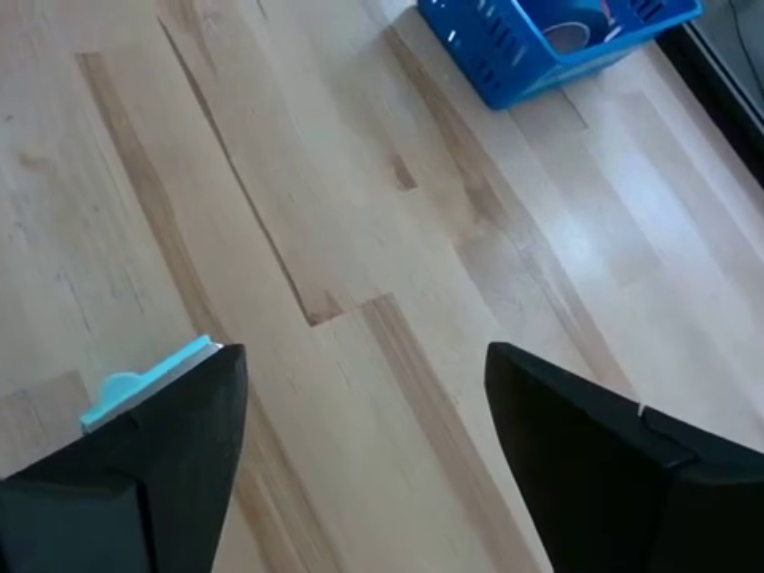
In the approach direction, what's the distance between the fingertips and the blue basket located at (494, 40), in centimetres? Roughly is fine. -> 21 centimetres
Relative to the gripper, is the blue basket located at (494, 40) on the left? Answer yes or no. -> no
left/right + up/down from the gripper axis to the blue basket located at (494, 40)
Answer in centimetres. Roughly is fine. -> right 8 centimetres, then up 8 centimetres
